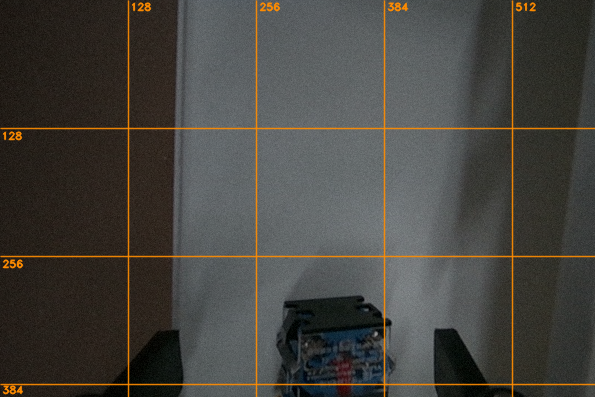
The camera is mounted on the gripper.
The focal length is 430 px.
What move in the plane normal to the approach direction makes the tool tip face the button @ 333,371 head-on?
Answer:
1.0 cm right and 0.2 cm down
